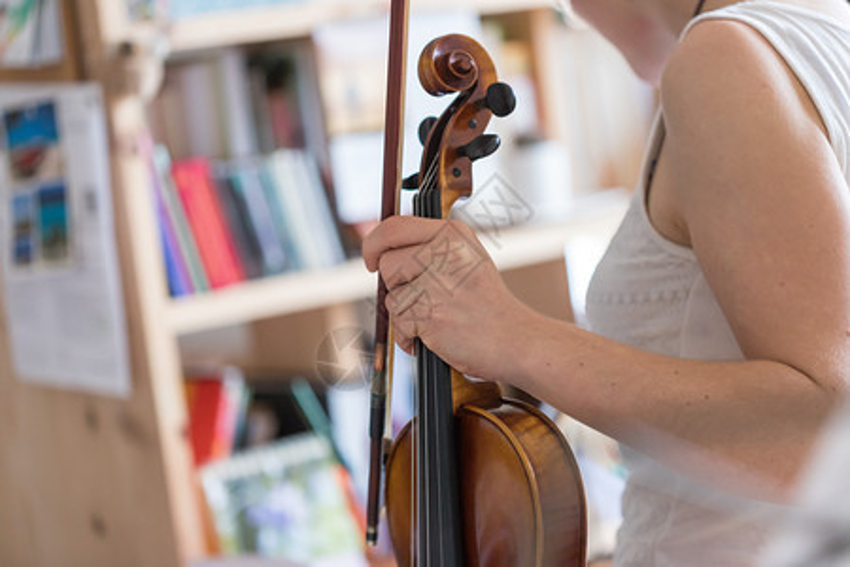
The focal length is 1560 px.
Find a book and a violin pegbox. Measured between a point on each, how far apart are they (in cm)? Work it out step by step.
Book: at (284, 503), depth ≈ 211.9 cm
Violin pegbox: at (459, 116), depth ≈ 121.4 cm
Gap across the image ≈ 48.3 cm
Depth gap = 211.9 - 121.4 = 90.5 cm
Total distance = sqrt(gap across the image^2 + depth gap^2) = sqrt(48.3^2 + 90.5^2) = 102.6 cm
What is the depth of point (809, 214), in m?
1.093
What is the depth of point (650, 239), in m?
1.227
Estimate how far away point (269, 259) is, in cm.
202.0
